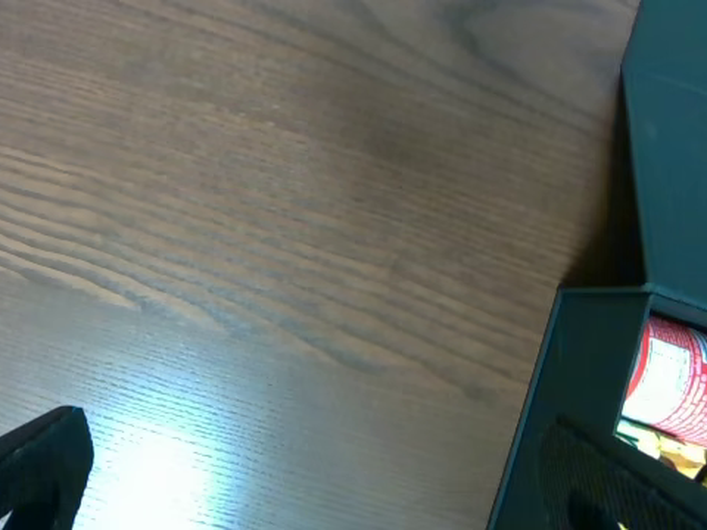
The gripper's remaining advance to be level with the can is five inches.
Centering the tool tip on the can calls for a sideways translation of eight inches to the right.
